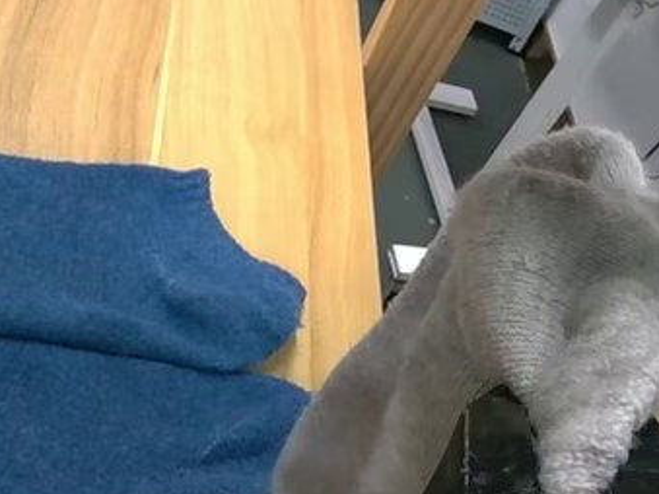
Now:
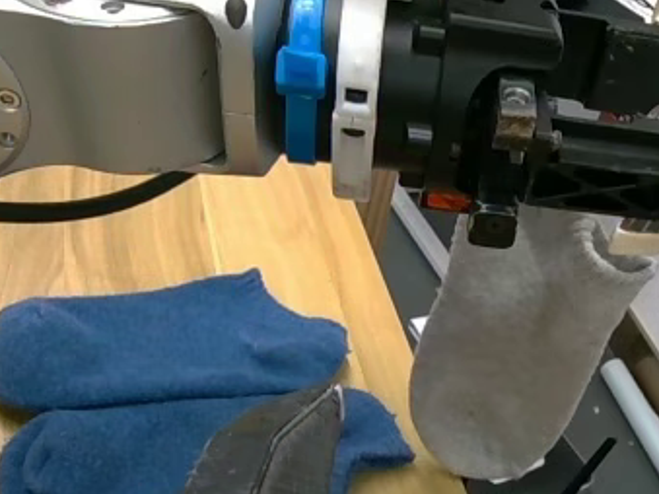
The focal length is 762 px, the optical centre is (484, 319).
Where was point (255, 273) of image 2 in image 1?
[203, 177]
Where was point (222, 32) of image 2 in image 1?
out of view
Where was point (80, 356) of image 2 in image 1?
out of view
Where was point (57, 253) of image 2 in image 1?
out of view
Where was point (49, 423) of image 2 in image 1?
out of view
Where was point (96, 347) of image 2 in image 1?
out of view
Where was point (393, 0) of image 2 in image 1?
out of view
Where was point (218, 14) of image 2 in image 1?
out of view
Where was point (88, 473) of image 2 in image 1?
out of view
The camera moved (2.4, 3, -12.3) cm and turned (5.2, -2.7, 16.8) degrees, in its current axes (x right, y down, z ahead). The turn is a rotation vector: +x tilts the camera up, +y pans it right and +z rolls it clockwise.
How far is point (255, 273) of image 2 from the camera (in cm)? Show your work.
Match in image 1: (203, 177)
Lens distortion: small
Without the rotation = (203, 177) rotated by (-5.2, 2.7, -16.8) degrees = (226, 328)
Disparity in y = 328 - 273 = 55 px
Pixels from centre = 328 - 319 = 9 px
Depth = (focal length * move down - pixels from centre * move ahead) / disparity = (762 * 3 - 9 * (-12.3)) / 55 = (2286 - (-110.7)) / 55 = 2396.7 / 55 = 43.6 cm
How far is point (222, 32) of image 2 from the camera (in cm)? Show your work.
Match in image 1: out of view, so can't triangulate
Depth ≈ 17.6 cm
